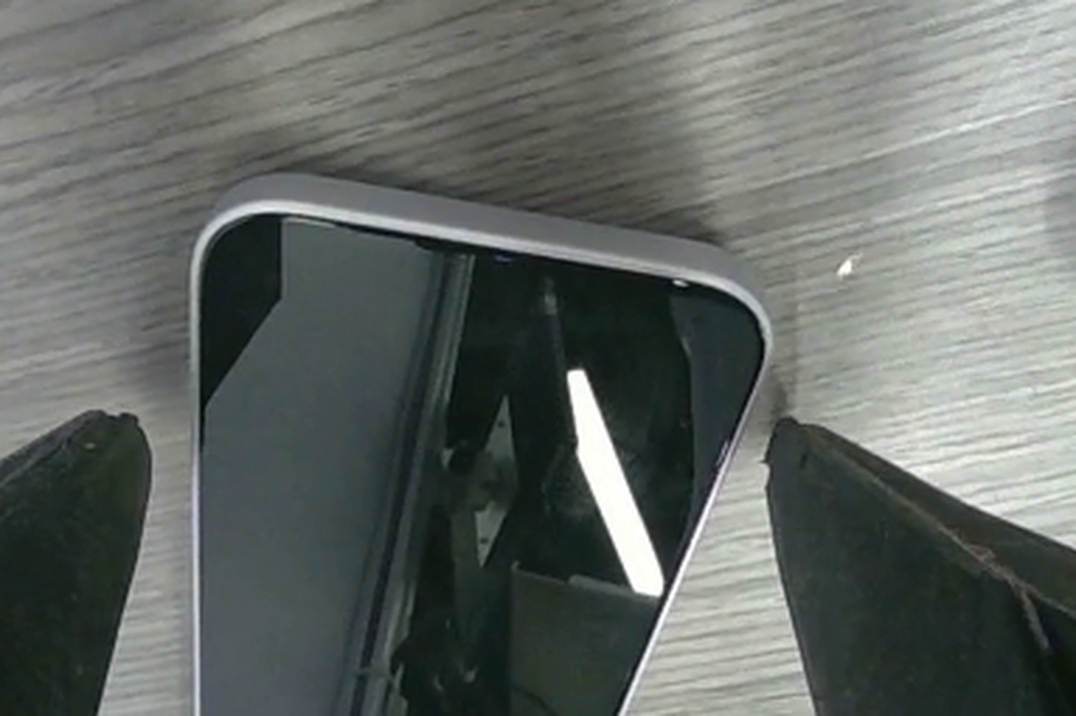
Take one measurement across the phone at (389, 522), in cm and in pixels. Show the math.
Actual span ≈ 7.1 cm
Endpoints: (194, 490), (682, 571)
Span in the image = √((682 − 194)² + (571 − 490)²) = 495 px
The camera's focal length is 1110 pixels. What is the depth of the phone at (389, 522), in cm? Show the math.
Distance = focal length × actual span / span in the image = 1110 × 7.1 / 495 = 15.9 cm
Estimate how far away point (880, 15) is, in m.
0.119
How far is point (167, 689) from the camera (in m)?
0.199
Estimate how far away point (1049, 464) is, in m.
0.155
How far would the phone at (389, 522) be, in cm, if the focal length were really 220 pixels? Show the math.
Distance = focal length × actual span / span in the image = 220 × 7.1 / 495 = 3.2 cm
